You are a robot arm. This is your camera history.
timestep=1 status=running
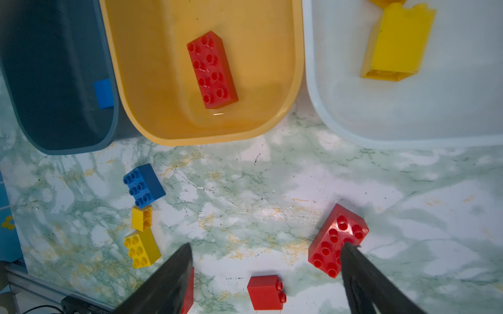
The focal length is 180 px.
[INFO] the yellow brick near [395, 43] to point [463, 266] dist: 205 millimetres
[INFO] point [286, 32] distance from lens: 171 millimetres
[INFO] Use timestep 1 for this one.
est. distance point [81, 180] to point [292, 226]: 340 millimetres
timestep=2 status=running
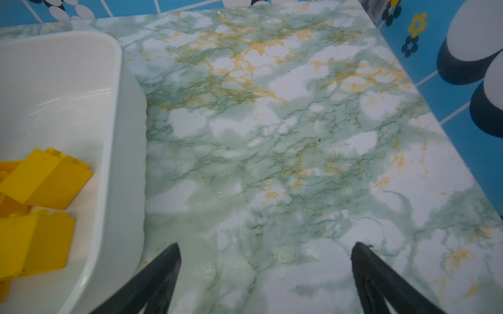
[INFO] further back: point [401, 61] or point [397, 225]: point [401, 61]
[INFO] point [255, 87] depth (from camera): 235 millimetres
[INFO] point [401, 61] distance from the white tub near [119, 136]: 434 millimetres
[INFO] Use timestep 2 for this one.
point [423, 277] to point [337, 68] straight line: 242 millimetres
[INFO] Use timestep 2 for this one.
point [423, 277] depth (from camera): 152 millimetres
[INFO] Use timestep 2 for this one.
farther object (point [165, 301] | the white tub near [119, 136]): the white tub near [119, 136]
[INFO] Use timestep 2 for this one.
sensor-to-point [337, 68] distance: 255 millimetres
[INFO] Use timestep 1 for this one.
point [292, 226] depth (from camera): 205 millimetres
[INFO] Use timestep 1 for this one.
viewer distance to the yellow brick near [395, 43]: 125 millimetres
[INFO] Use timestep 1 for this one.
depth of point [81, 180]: 283 millimetres
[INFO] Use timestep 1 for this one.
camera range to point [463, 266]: 167 millimetres
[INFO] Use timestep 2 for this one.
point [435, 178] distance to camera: 189 millimetres
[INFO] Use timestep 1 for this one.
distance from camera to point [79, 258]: 316 millimetres
